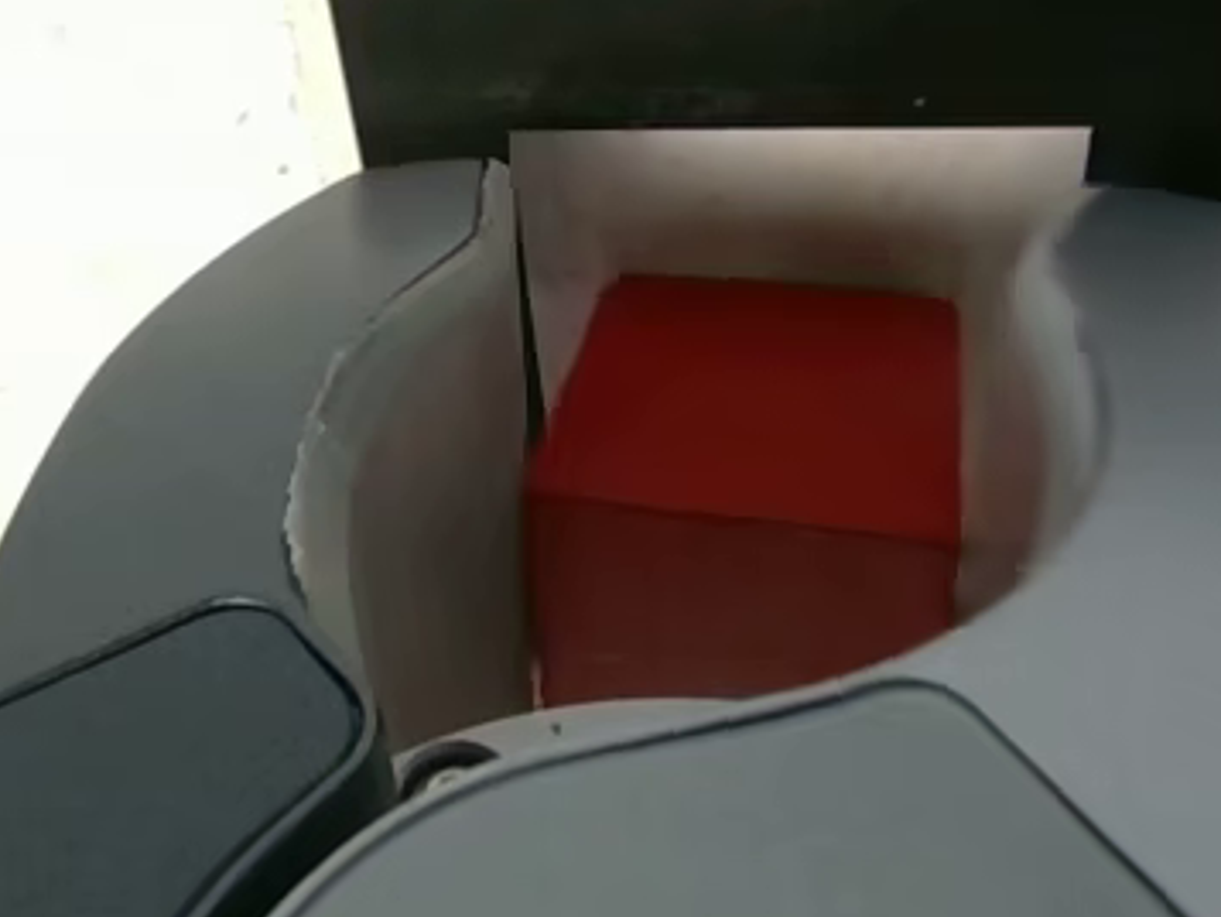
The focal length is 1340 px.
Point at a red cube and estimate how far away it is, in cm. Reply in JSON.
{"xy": [740, 484], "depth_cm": 12.5}
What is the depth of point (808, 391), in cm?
13.6
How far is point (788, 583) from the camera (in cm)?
12.4
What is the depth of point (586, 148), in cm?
14.9
